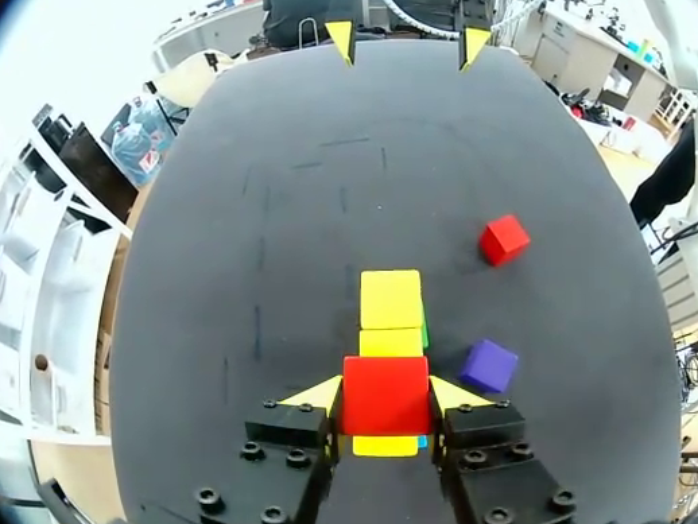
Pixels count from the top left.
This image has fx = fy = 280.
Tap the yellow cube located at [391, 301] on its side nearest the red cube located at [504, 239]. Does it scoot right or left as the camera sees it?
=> Left.
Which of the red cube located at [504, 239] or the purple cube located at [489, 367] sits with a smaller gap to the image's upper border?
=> The red cube.
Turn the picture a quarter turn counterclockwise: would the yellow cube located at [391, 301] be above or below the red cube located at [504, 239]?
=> Below.
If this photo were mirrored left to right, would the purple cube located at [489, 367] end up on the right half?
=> No.
